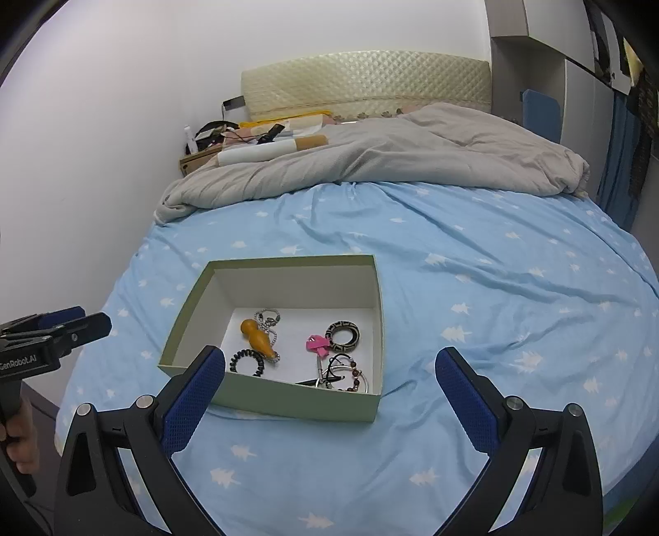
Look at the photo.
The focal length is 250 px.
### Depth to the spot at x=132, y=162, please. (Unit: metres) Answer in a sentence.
The range from the camera to the spot at x=132, y=162 is 0.956 m.

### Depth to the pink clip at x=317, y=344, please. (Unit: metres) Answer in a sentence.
The range from the camera to the pink clip at x=317, y=344 is 0.337 m.

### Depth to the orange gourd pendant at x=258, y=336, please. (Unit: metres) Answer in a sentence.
The range from the camera to the orange gourd pendant at x=258, y=336 is 0.342 m.

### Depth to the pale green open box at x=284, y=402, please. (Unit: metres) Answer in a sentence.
The range from the camera to the pale green open box at x=284, y=402 is 0.233 m.

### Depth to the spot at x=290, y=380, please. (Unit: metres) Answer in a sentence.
The range from the camera to the spot at x=290, y=380 is 0.316 m.

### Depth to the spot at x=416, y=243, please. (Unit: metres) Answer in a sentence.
The range from the camera to the spot at x=416, y=243 is 0.465 m.

